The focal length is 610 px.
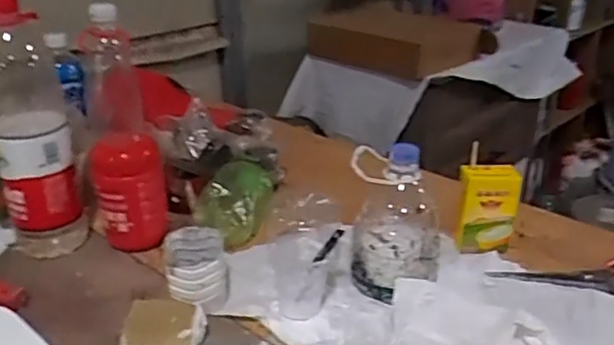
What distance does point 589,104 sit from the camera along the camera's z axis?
7.322ft

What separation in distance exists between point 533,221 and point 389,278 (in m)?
0.275

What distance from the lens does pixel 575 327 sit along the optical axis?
0.616 m

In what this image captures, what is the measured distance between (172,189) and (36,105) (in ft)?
0.643

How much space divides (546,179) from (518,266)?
5.061ft

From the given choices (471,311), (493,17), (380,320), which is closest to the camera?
(471,311)

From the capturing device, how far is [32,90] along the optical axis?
736 mm

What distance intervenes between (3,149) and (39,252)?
14.6 cm

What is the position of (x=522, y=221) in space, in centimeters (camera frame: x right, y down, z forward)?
(28.7, 6.6, 80.6)

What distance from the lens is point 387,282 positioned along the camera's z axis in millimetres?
650

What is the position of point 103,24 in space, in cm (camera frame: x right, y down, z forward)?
(-25.9, -18.8, 77.8)

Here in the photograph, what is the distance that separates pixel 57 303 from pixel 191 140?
307 millimetres

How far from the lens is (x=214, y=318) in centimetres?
64.3

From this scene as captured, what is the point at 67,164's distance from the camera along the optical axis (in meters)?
0.729

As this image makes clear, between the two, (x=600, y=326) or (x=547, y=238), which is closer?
(x=600, y=326)

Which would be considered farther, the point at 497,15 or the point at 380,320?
the point at 497,15

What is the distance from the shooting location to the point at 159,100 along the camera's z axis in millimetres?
1186

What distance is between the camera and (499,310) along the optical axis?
1.931ft

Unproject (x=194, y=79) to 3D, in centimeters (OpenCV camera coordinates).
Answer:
(-25.7, -21.2, 139.0)

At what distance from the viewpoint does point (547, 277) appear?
69.3 centimetres

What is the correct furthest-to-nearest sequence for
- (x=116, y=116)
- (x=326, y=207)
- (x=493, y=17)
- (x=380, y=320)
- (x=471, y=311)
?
(x=493, y=17) → (x=116, y=116) → (x=326, y=207) → (x=380, y=320) → (x=471, y=311)

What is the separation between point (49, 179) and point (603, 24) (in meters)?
1.897

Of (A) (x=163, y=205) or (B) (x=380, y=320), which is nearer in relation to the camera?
(B) (x=380, y=320)
